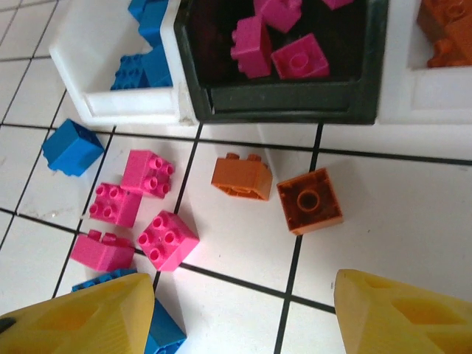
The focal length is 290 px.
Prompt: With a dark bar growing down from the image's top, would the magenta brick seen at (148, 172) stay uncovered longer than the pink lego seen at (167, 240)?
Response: no

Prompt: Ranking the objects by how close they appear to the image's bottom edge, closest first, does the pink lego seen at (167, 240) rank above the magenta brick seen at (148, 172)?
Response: yes

